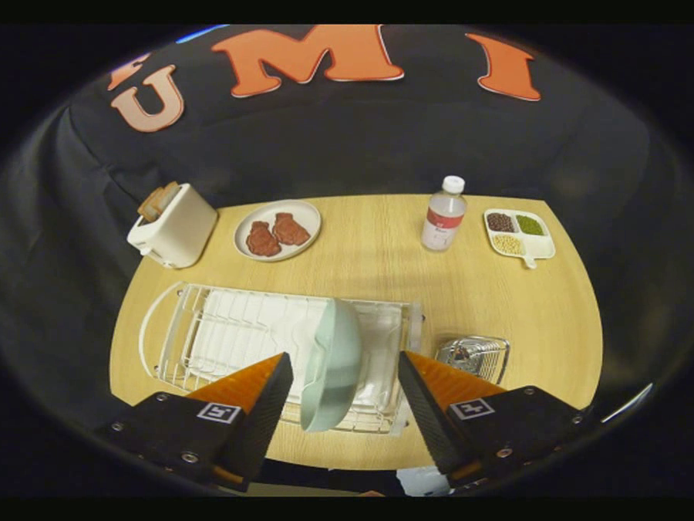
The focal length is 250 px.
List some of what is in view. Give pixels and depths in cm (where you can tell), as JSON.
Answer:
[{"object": "dish rack", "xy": [198, 330], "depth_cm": 41.8}, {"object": "clear bottle", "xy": [444, 214]}, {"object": "small wire basket", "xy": [474, 357]}, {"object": "toaster", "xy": [174, 226], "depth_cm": 43.6}, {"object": "wooden desk", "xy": [375, 261], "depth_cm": 46.0}]

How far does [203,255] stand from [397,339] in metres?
0.47

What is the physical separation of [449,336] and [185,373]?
0.49 metres

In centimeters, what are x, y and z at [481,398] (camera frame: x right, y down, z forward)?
(5.4, 6.2, 7.5)

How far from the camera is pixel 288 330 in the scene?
1.316 ft

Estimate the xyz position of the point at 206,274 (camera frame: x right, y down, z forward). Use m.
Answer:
(-0.310, 0.032, 0.496)

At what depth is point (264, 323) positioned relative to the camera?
41.3 centimetres

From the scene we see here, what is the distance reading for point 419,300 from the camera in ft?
1.35

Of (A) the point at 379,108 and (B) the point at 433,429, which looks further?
(A) the point at 379,108

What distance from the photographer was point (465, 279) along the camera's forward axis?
0.42m

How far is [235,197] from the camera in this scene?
61.4 cm

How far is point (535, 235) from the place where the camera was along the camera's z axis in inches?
16.56

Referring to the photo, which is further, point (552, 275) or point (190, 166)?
point (190, 166)

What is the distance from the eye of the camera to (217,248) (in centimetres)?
53.0

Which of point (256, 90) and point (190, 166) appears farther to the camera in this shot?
point (190, 166)

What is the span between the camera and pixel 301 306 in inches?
16.59

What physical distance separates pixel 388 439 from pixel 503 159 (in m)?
0.67

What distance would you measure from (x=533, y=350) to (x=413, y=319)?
0.26 metres
